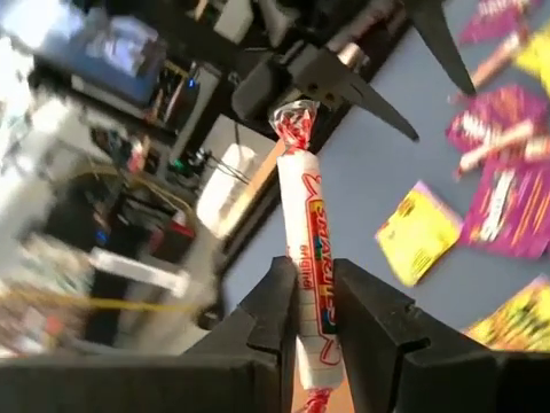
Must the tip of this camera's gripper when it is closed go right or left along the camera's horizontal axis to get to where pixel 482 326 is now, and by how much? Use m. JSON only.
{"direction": "right", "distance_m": 0.128}

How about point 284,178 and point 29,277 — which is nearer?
point 284,178

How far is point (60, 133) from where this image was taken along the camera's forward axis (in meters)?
4.10

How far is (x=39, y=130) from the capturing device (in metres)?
4.02

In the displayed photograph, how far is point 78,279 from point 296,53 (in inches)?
184.06

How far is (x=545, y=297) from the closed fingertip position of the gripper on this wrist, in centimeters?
20.2

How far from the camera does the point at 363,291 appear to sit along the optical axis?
3.17 inches

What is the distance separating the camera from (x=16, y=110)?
3.88 m

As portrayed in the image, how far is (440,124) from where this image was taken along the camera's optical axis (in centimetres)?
39.5

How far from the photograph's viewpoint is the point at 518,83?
32.7 centimetres

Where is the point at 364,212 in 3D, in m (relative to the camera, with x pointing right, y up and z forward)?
(0.111, -0.008, 0.453)

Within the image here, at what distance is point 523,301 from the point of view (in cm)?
23.5

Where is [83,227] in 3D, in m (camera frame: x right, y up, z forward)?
(-2.165, -0.241, 4.254)

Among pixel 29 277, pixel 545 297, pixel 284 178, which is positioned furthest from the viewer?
pixel 29 277

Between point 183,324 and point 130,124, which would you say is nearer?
point 130,124

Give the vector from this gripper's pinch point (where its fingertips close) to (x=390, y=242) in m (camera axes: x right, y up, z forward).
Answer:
(0.107, -0.018, 0.275)

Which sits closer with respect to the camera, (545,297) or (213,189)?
(545,297)

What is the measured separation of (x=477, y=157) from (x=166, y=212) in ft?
14.79

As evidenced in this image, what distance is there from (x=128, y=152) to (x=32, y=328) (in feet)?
7.09

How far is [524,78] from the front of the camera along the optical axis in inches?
12.69

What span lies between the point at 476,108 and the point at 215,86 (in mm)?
766

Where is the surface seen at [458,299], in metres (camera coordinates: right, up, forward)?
(0.152, -0.077, 0.300)

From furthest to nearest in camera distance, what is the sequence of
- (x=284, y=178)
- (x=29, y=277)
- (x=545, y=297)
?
(x=29, y=277) > (x=545, y=297) > (x=284, y=178)

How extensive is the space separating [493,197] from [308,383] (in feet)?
0.90

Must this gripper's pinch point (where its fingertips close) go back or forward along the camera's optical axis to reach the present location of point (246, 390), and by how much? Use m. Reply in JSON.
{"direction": "back", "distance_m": 0.074}

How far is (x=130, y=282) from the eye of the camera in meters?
4.42

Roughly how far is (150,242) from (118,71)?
378.2 cm
